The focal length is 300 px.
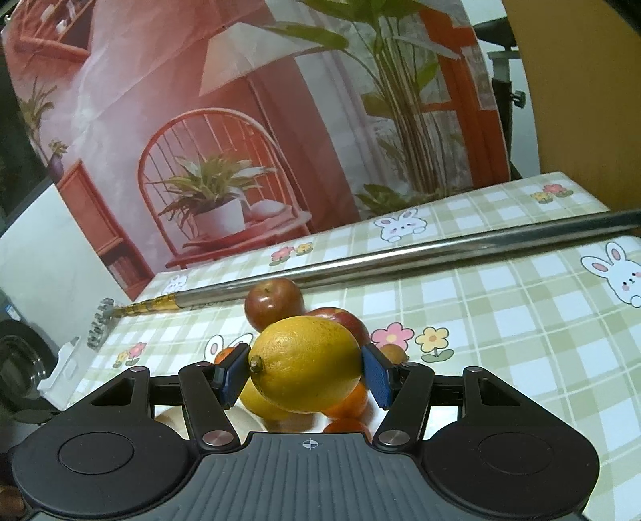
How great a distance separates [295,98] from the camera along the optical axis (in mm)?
544

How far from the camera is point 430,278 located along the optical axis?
1.027ft

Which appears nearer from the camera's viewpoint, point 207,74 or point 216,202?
point 207,74

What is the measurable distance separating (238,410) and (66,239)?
1421 mm

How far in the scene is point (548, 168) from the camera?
0.387 m

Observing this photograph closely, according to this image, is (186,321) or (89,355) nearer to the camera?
(186,321)

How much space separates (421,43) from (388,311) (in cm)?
54.4

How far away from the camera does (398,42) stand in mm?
435

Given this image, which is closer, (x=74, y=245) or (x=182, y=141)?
(x=182, y=141)

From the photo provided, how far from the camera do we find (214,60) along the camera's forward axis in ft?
1.620

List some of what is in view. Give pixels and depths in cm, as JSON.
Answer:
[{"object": "lemon", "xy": [305, 364], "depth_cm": 12.6}]

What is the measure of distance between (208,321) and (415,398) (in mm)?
400

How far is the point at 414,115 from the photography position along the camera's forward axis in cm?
52.9

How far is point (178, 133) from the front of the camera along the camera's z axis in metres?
0.605

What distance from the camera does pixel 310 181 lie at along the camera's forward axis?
0.664 metres

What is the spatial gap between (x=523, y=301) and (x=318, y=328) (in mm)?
221

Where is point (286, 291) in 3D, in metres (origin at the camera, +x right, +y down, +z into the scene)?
(-0.023, 0.011, 0.321)

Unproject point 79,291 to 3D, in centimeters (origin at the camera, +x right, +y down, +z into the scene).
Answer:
(-115.0, 5.4, 119.1)
